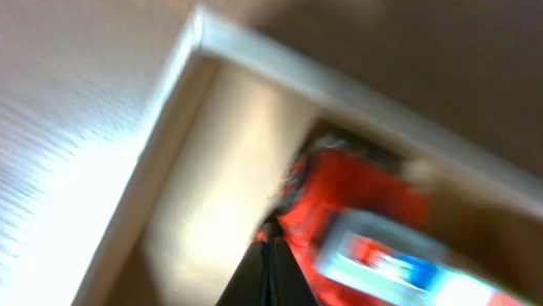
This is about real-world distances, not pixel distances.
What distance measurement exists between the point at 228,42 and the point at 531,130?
184 millimetres

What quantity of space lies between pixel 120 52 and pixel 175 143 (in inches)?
2.11

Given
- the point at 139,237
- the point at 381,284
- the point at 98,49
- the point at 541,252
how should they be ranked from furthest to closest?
the point at 541,252 → the point at 139,237 → the point at 98,49 → the point at 381,284

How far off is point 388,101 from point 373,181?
0.185 ft

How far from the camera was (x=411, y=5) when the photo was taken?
17.9 cm

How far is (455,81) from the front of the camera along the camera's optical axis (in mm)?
190

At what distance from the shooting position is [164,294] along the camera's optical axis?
0.196 meters

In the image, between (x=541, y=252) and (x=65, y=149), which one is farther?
(x=541, y=252)

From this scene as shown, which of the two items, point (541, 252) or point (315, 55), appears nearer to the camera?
point (315, 55)

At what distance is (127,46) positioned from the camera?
0.168 metres

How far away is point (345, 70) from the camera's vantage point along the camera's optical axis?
182mm

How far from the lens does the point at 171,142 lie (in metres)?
0.179

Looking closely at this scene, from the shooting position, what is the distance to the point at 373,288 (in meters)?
0.141

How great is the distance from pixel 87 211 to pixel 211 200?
0.067 meters

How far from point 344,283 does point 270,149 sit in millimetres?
78

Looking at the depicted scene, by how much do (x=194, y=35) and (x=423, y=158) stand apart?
0.145 meters

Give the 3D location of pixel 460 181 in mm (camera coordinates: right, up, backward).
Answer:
(112, -17, -202)

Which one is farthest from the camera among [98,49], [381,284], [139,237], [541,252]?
[541,252]

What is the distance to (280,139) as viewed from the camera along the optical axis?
18.6cm

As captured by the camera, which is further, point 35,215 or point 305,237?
point 35,215

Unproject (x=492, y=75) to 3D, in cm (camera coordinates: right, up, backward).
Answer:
(12.6, 4.4, -19.1)

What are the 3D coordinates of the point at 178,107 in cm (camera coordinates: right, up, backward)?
(-4.9, 2.4, -17.6)

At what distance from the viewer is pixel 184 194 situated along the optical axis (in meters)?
0.186
